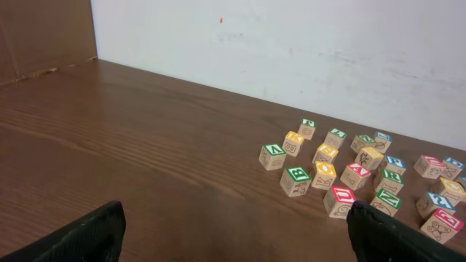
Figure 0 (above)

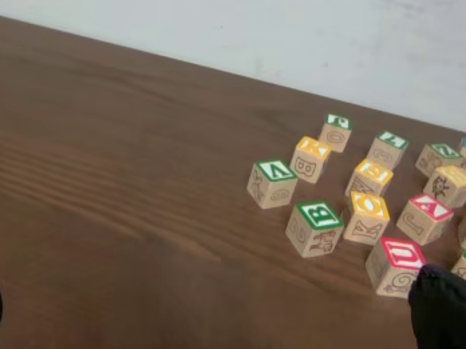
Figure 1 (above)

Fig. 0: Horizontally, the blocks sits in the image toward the right.
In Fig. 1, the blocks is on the right.
